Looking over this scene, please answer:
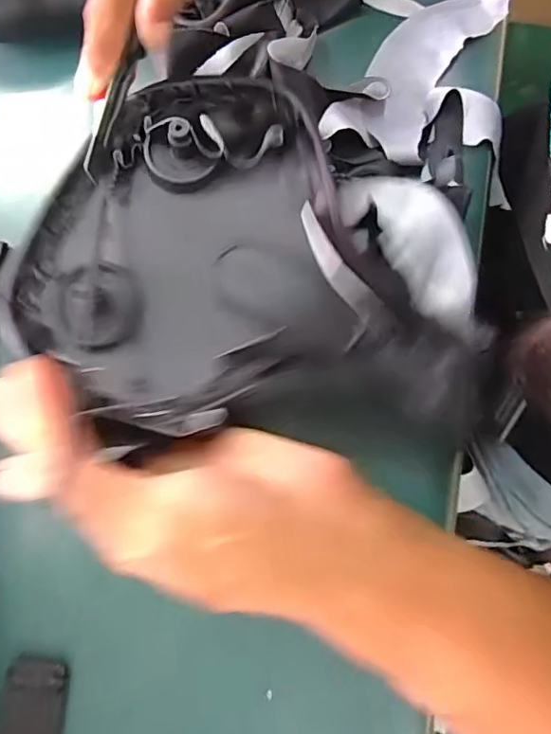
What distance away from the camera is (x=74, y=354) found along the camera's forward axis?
0.837 ft

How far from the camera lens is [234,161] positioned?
0.252 metres

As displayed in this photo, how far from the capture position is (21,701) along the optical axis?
302 mm

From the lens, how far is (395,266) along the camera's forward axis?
11.21 inches

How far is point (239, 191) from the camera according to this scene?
0.268 m

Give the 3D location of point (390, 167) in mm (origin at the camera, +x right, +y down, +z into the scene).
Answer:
(66, -122, 307)

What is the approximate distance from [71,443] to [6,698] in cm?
16.5

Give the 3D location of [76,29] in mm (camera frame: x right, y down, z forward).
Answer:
(-132, -225, 309)

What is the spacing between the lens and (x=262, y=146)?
24.8 centimetres

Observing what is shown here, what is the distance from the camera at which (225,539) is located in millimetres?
197

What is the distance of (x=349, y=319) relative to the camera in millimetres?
269

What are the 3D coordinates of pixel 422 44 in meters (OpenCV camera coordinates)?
(0.097, -0.216, 0.326)

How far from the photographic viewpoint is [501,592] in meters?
0.237

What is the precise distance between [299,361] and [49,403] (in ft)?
0.354
